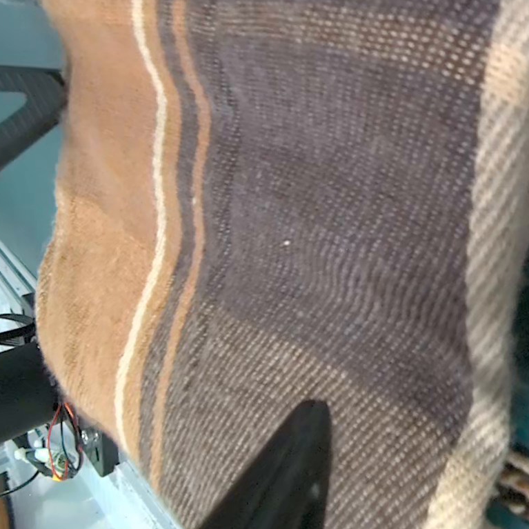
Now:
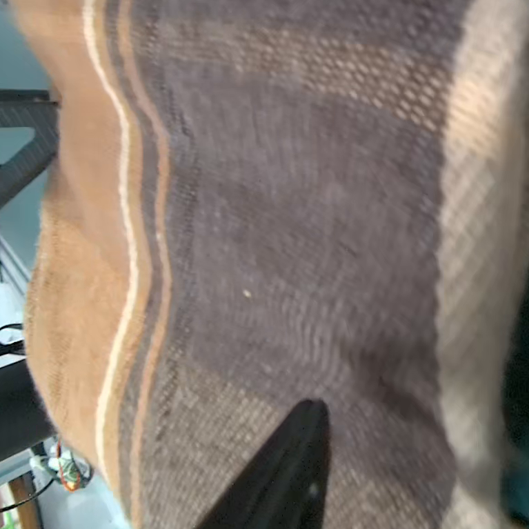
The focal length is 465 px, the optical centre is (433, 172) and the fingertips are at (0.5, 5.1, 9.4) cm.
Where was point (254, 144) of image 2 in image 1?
[303, 108]
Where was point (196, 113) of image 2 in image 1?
[247, 84]
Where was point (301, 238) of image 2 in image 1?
[342, 190]
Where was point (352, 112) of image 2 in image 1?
[402, 73]
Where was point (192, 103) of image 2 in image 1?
[245, 74]
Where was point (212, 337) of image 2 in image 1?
[246, 289]
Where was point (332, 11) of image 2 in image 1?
out of view
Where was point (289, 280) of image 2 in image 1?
[329, 228]
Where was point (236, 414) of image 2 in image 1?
[267, 358]
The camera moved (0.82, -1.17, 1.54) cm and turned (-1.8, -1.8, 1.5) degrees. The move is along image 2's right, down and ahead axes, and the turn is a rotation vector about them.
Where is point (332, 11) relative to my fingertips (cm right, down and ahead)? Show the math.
In image 1: out of view, so can't triangulate
Estimated depth ~ 8.5 cm
Right of the camera ~ -1.8 cm
Down from the camera ~ -2.8 cm
Offset = (right, down, depth) - fingertips = (-1.8, -2.8, 8.5) - (0.5, 5.1, 9.4) = (-2.3, -7.9, -0.9) cm
Between the fingers? no
